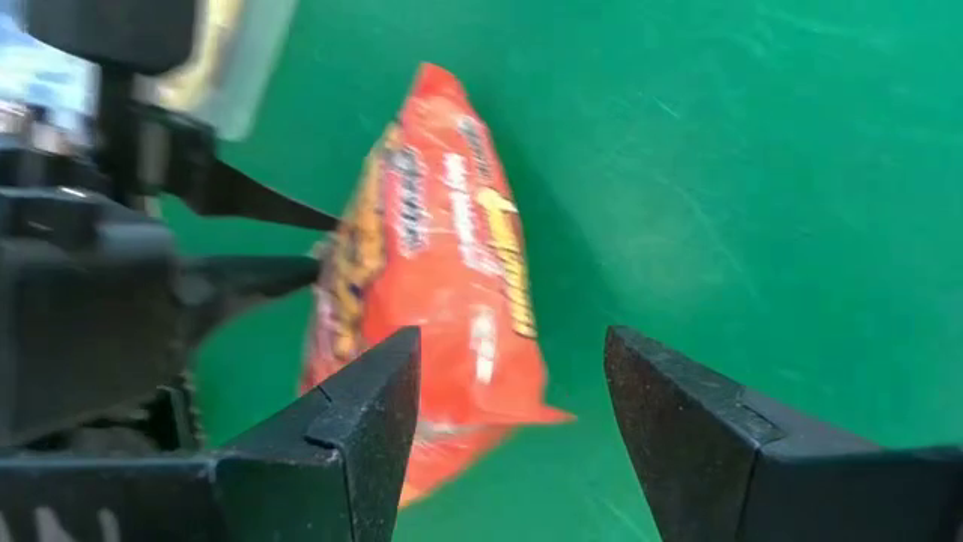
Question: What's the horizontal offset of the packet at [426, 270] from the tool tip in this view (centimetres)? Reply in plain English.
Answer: The sideways correction needed to align the end effector with the packet at [426, 270] is 3 cm to the left.

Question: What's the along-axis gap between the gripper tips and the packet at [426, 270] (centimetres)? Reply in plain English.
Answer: The forward distance from the fingertips along the gripper's pointing direction to the packet at [426, 270] is 4 cm.

